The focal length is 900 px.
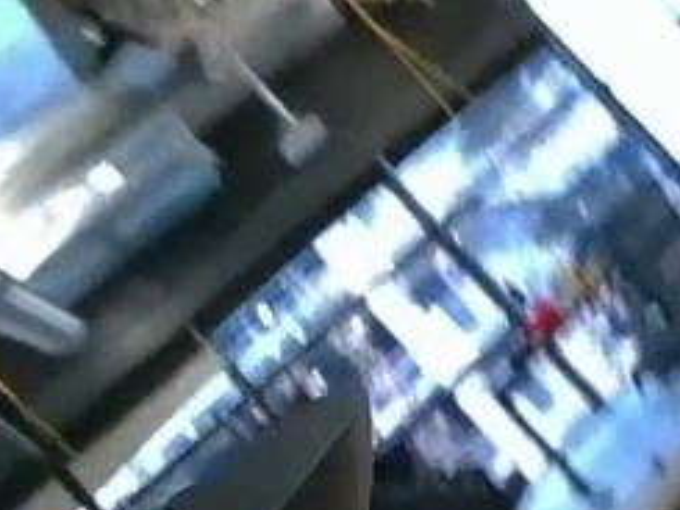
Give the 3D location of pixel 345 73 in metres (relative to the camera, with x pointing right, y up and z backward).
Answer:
(0.043, 0.833, -4.216)

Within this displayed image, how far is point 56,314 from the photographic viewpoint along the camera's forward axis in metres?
3.91

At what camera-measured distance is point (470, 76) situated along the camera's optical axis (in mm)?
4076

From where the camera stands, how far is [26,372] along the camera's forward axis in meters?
4.20

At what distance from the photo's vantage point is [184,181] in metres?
4.28

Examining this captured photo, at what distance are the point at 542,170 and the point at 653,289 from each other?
71.6 cm

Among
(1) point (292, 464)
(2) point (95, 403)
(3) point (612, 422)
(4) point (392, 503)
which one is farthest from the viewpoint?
(2) point (95, 403)

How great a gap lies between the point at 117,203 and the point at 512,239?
177.1 centimetres

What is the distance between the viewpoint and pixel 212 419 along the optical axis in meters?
4.04

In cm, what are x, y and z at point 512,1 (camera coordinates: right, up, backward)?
(79.5, 116.5, -408.5)

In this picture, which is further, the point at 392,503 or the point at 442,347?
the point at 442,347

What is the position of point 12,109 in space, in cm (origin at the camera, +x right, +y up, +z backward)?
(-106.1, 48.3, -323.6)

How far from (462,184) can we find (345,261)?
619 mm

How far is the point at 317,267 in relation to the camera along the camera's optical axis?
407.4 cm

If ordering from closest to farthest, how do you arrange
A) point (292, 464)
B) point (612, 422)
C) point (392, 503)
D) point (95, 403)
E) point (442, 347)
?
point (292, 464) → point (392, 503) → point (612, 422) → point (442, 347) → point (95, 403)

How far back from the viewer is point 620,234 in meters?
3.78

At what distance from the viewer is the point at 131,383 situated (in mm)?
4139

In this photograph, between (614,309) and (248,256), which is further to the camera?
(248,256)

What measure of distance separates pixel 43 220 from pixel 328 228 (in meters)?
1.16

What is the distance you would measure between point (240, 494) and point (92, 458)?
4234 millimetres

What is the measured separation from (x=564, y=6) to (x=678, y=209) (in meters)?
1.06

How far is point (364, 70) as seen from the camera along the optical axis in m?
4.20

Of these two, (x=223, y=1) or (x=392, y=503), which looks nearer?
(x=392, y=503)
